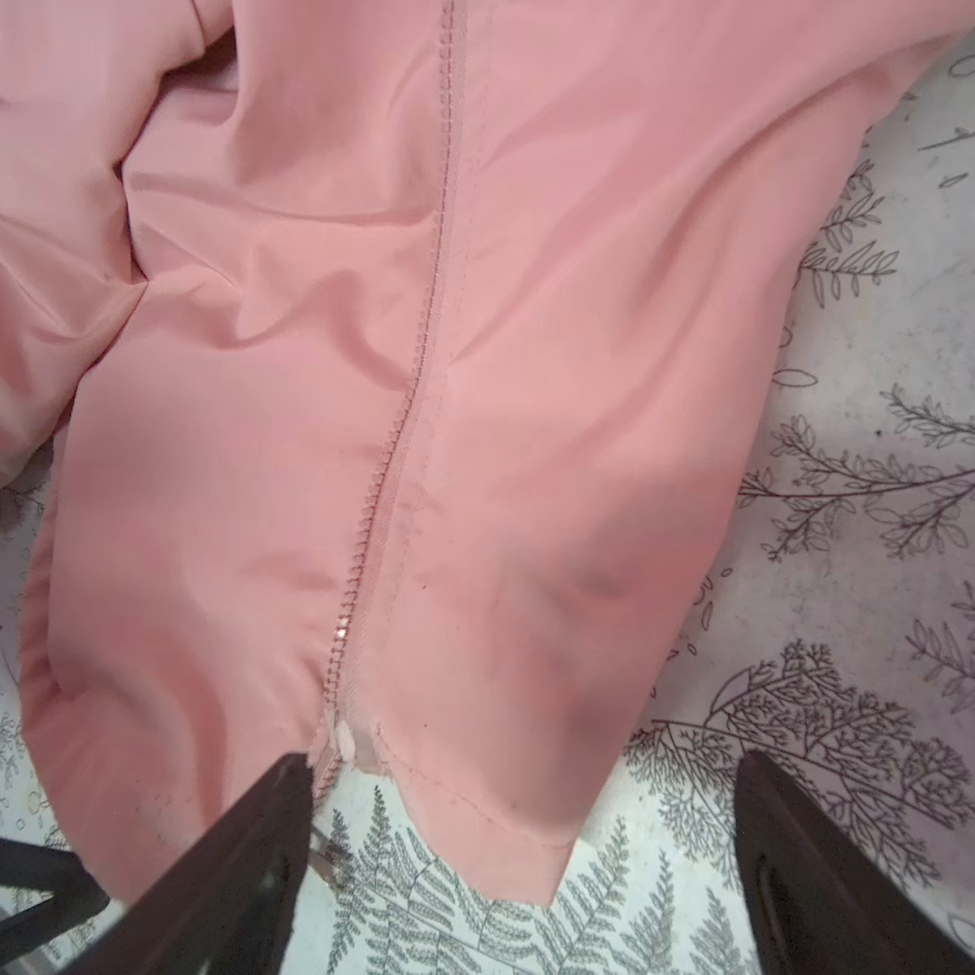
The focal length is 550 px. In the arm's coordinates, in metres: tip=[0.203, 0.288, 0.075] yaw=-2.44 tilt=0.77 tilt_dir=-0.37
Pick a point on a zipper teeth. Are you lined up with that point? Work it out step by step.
Zipper teeth: pixel (330, 777)
Going straight down, the gripper lands at: (589, 732)
Error right in the picture ≈ -0.096 m
Error up in the picture ≈ -0.025 m
Picture right, in the arm's axes = (cos(yaw), sin(yaw)) = (cos(-2.44), sin(-2.44)) = (-0.764, -0.645)
Picture up, in the arm's axes = (-sin(yaw), cos(yaw)) = (0.645, -0.764)
Move = error right × picture right + error up × picture up = -0.096 × (-0.764, -0.645) + (-0.025) × (0.645, -0.764) = (0.057, 0.081) m
Target = tip + move = (0.203, 0.288) + (0.057, 0.081) = (0.260, 0.369) m
Length of the move = √(0.057² + 0.081²) = 0.099 m
Lined up (within 0.02 m)? 0.099 ≥ 0.02, so no
